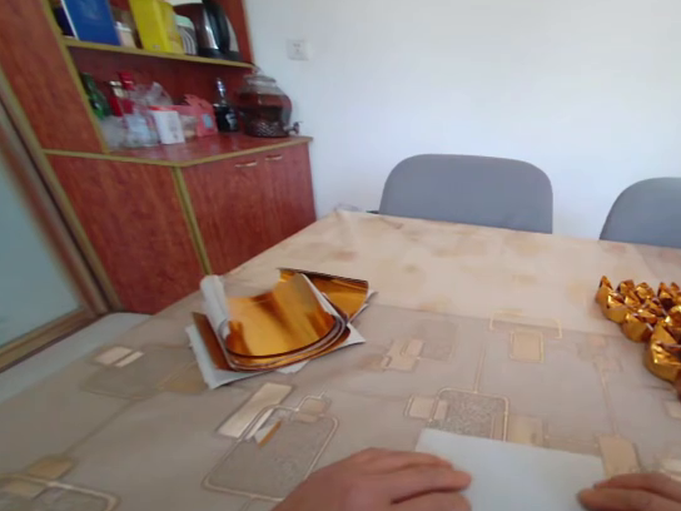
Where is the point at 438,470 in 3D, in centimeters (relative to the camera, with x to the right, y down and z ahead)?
(6.5, 19.2, 25.6)

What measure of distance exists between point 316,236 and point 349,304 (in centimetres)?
29.1

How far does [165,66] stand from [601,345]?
6.309 ft

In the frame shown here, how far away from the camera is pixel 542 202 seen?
33.19 inches

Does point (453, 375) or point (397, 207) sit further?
point (397, 207)

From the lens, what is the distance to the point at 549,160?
1460 mm

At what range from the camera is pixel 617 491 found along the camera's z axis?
218 mm

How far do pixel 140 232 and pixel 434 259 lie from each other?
3.863ft

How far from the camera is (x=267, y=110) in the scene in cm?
178.9

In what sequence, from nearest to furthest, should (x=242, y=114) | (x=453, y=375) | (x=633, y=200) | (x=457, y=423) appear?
(x=457, y=423) < (x=453, y=375) < (x=633, y=200) < (x=242, y=114)

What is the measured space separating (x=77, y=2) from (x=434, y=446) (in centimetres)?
160.2

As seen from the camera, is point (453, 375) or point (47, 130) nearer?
point (453, 375)

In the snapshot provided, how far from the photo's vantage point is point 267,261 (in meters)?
0.679

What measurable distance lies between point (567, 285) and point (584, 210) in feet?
3.898

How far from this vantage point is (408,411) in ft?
1.127

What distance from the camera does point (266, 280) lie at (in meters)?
0.625

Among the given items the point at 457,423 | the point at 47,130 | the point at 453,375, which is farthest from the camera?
the point at 47,130

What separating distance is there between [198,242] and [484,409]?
1.270m

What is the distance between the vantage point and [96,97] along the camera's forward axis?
1.470m

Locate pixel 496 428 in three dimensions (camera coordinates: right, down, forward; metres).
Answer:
(0.130, 0.197, 0.311)

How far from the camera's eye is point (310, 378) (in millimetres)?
399

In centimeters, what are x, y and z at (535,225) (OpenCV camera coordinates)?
(45.2, -9.5, 84.3)
